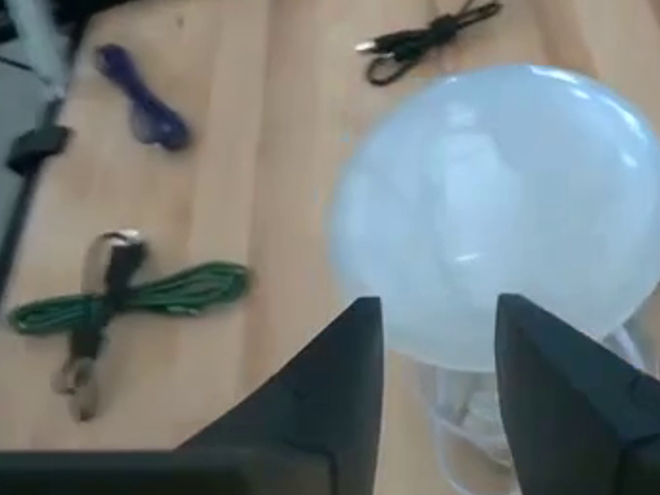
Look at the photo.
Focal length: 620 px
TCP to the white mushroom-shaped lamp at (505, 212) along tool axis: 0.05 meters
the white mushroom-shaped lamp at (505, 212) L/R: right
